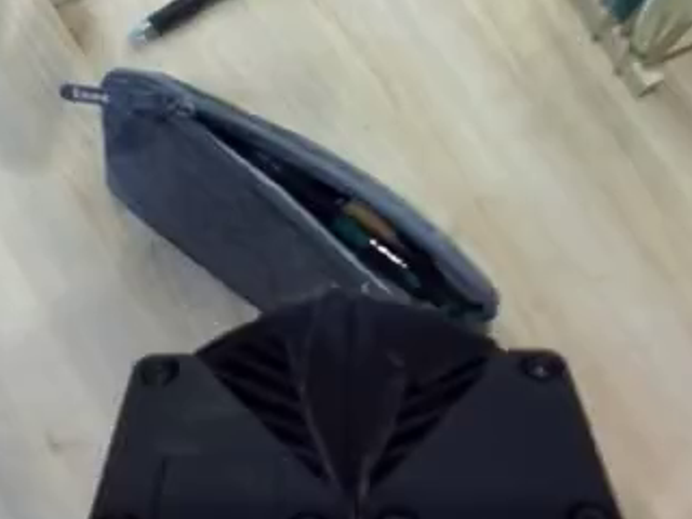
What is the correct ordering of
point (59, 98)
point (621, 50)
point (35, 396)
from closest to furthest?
1. point (35, 396)
2. point (59, 98)
3. point (621, 50)

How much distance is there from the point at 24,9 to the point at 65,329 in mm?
201

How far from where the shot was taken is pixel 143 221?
45.2 cm

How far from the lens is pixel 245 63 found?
0.486 meters

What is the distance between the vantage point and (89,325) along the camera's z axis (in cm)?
43.6

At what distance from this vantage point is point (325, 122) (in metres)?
0.481

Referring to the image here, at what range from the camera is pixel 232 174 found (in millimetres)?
379

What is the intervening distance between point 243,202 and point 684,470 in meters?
0.288

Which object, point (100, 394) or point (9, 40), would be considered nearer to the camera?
point (100, 394)

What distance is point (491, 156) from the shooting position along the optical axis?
19.14 inches

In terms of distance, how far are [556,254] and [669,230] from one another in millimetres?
74

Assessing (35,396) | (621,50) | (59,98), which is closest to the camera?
(35,396)

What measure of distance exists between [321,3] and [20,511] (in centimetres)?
34.4

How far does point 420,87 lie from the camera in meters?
0.494

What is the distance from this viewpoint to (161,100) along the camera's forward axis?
0.377 metres

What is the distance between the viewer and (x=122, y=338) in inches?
17.15

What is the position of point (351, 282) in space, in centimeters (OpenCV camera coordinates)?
(0.3, 1.1, 39.2)

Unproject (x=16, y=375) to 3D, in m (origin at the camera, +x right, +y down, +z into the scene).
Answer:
(-0.177, 0.062, 0.425)

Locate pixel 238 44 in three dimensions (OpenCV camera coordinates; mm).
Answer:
(-66, -134, 489)

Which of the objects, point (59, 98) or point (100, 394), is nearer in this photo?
point (100, 394)

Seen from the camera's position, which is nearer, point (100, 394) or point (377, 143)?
point (100, 394)

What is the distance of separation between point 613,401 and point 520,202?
128 mm

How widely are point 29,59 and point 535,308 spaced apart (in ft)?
1.100
